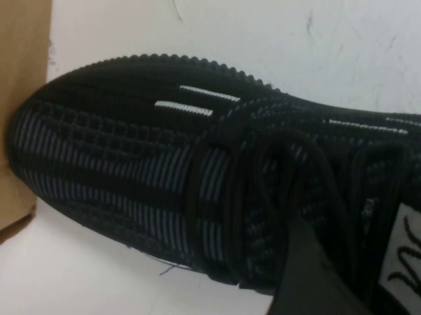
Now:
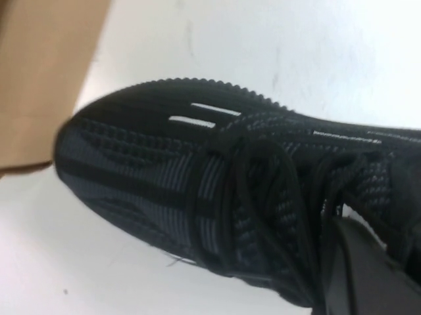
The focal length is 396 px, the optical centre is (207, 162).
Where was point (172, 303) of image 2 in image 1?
out of view
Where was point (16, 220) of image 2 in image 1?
[18, 298]
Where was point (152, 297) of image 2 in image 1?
out of view
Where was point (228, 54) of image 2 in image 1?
[218, 9]
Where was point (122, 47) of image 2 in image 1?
[71, 45]
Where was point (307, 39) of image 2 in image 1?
out of view
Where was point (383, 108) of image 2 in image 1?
out of view
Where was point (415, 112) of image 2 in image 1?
out of view
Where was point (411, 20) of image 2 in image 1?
out of view
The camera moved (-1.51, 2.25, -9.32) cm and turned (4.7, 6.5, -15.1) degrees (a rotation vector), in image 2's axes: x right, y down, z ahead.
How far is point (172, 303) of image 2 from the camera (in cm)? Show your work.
Match in image 1: out of view, so can't triangulate
Depth ≈ 32.7 cm
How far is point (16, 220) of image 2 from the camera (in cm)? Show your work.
Match in image 1: (18, 298)
Lens distortion: small
Without the rotation = (18, 298) rotated by (-4.7, -6.5, 15.1) degrees = (-84, 280)
Shift in x = -84 − 16 = -100 px
Pixels from centre = -84 − 207 = -291 px
Depth = (focal length × move right − pixels from centre × move ahead) / shift = (396 × (-1.51) − (-291) × (-9.32)) / (-100) = (-597.96 − 2712.12) / (-100) = -3310.08 / (-100) = 33.1 cm
